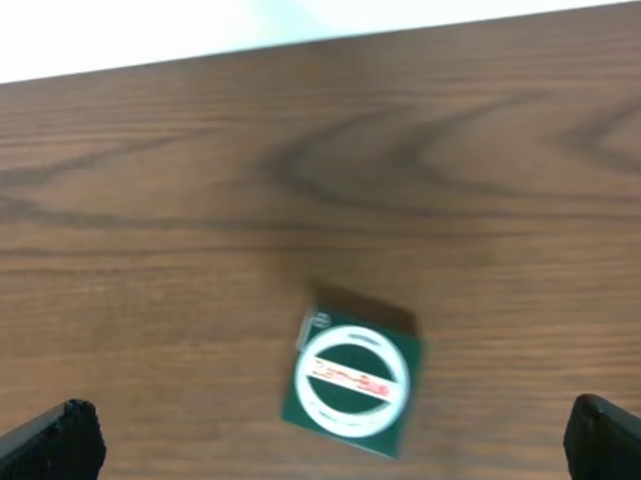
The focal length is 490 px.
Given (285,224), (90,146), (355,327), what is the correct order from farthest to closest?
(90,146) > (285,224) > (355,327)

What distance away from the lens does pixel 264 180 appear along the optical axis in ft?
1.075

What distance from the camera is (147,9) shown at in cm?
31.5

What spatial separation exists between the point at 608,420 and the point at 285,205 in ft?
0.842

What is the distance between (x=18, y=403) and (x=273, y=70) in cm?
27.4

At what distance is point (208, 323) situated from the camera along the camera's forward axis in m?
0.301

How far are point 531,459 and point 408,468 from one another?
6.5 centimetres

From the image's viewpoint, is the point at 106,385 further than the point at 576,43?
No

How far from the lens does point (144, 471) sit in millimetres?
278

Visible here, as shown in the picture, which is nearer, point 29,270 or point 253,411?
point 253,411

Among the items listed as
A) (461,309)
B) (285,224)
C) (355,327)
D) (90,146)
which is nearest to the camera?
(355,327)

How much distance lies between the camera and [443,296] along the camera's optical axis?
0.290 m

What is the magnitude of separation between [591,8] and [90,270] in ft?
1.259

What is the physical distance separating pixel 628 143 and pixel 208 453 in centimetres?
31.7

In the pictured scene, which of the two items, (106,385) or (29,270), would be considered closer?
(106,385)

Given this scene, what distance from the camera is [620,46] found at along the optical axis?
330mm

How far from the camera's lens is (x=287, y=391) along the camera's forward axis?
0.283 metres

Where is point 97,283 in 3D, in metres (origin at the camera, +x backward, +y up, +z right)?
(-0.318, -0.029, -0.144)

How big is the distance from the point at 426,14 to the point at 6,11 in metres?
0.269

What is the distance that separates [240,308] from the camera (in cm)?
30.2

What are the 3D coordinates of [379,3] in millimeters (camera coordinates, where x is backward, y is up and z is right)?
(-318, 152, 38)

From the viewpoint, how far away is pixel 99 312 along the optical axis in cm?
31.2

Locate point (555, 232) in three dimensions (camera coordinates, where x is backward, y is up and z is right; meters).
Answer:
(-0.295, 0.004, 0.141)
